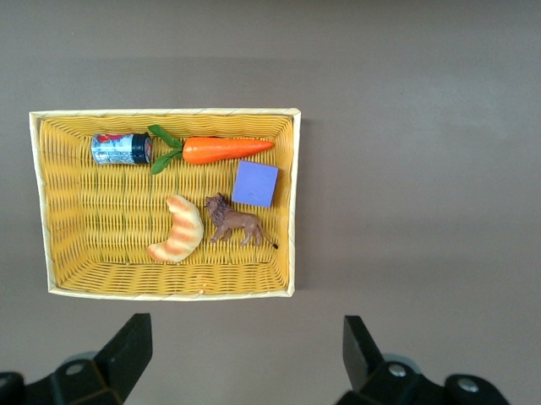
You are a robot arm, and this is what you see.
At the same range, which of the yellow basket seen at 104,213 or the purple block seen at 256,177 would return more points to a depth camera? the yellow basket
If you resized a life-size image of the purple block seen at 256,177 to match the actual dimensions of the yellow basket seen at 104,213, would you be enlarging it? yes
